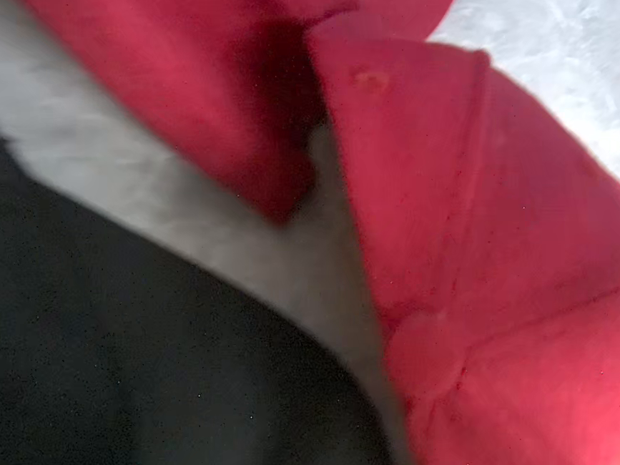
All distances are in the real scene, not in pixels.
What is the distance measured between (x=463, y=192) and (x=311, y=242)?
89mm

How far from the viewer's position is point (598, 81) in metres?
0.297

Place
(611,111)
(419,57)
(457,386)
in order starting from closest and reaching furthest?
(457,386)
(419,57)
(611,111)

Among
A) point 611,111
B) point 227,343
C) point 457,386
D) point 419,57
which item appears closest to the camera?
point 457,386

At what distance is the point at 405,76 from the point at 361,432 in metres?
0.112

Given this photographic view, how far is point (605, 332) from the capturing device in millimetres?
97

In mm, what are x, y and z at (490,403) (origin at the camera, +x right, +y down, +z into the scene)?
(37, 33, 91)

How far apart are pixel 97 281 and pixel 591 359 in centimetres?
12.6

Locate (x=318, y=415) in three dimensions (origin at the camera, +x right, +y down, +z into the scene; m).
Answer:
(0.003, 0.056, 0.156)

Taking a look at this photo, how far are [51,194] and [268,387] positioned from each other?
2.90 inches

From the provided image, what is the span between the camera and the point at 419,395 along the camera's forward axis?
0.306 feet

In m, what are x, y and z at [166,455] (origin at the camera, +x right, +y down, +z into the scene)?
(-0.035, 0.055, 0.133)

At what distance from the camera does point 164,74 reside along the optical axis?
0.422ft

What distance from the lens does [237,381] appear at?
0.147 metres

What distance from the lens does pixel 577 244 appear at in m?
0.103

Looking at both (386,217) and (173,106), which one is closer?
(386,217)

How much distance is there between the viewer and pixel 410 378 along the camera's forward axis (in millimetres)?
93

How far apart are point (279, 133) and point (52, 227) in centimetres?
6.2

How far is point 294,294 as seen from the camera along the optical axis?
177 millimetres

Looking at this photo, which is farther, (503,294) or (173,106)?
(173,106)

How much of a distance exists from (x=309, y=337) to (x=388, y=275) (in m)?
0.077

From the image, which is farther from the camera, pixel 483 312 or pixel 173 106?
pixel 173 106

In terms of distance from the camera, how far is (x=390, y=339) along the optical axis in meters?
0.096
